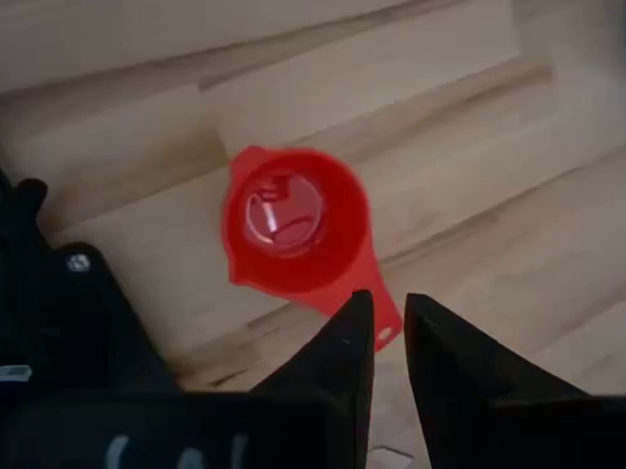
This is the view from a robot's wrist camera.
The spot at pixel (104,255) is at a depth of 235 millimetres.
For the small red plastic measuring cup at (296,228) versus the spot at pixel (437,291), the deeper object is the spot at pixel (437,291).
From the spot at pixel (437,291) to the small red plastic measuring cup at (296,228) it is 118 millimetres.
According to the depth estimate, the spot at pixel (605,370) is 367 millimetres from the camera.
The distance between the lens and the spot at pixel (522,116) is 280 millimetres.
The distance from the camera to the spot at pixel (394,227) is 275 millimetres.
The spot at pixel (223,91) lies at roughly 230 millimetres from the camera.
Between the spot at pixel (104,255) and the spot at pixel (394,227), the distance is 169 millimetres.
